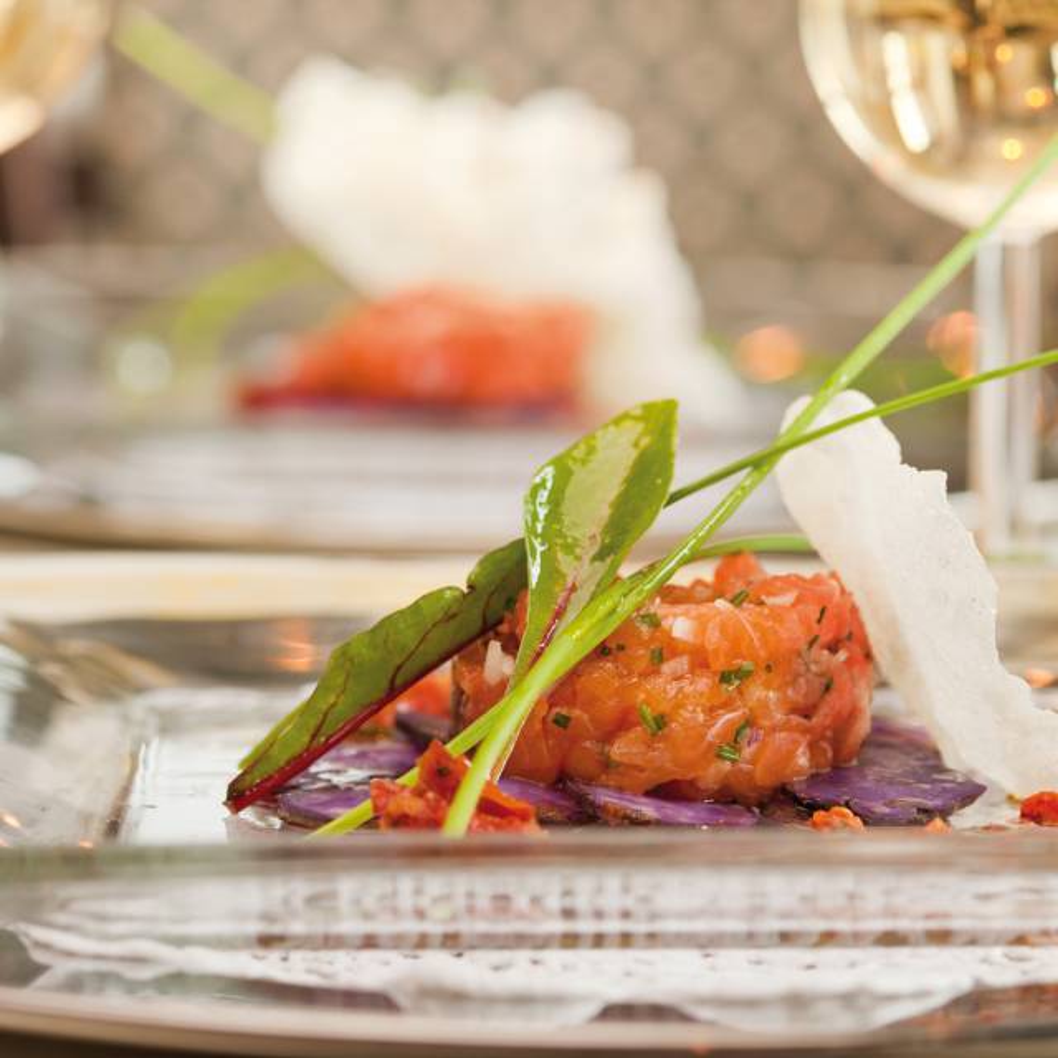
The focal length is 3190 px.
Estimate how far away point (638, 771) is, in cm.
52.7
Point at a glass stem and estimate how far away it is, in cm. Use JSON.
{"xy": [1005, 399], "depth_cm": 78.1}
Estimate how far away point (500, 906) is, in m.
0.445
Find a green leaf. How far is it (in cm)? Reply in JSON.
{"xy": [382, 670], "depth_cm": 54.1}
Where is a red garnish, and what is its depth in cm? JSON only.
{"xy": [440, 795], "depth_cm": 49.6}
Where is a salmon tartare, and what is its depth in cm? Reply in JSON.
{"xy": [695, 690], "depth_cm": 53.1}
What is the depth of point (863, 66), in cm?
68.5
